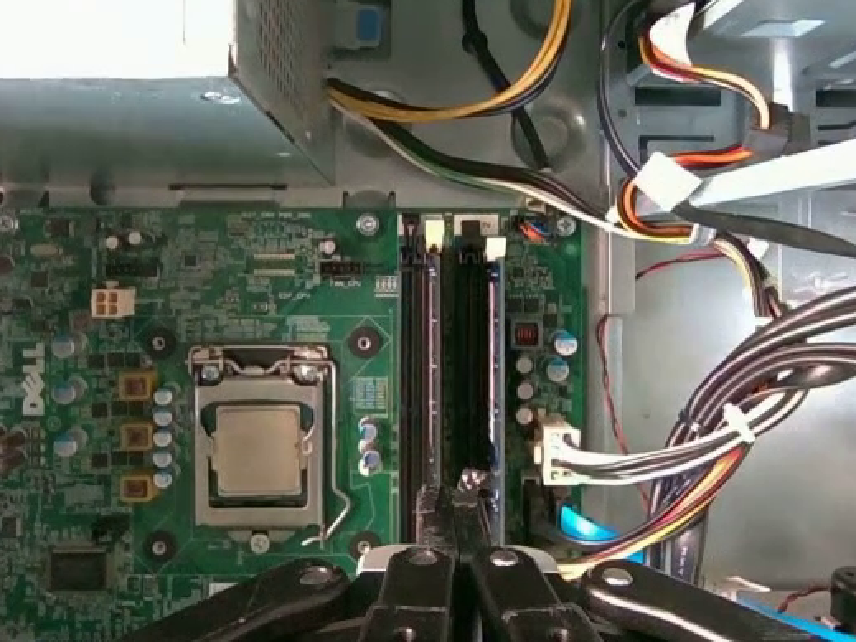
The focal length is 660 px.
**Question:** How wide does the hand have to open to take the processor socket?
**Answer:** The processor socket is roughly 47 mm across.

**Question:** Depth of the green motherboard from the viewer?
**Answer:** The depth of the green motherboard is 239 mm.

**Question:** What's the z-distance of the processor socket from the camera?
**Answer:** The z-distance from the camera to the processor socket is 233 mm.

